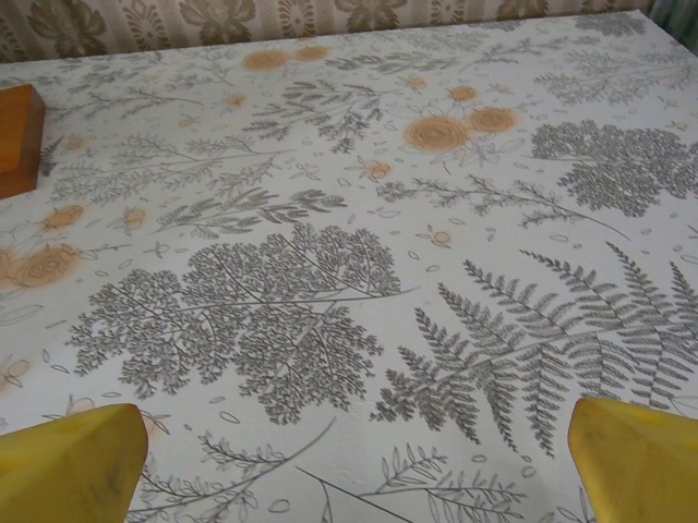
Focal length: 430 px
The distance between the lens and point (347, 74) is 34.2 centimetres.
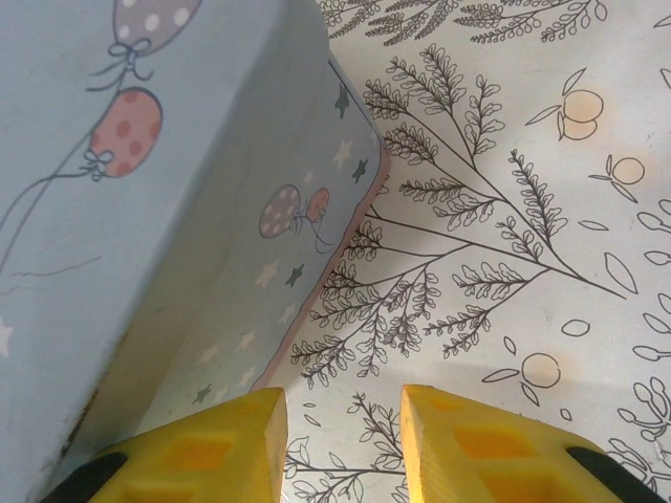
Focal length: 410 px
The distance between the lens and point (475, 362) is 10.9 centimetres.
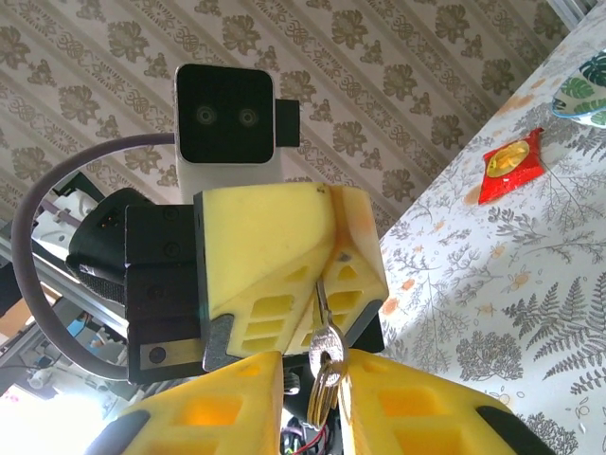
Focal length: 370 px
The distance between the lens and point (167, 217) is 14.4 centimetres.
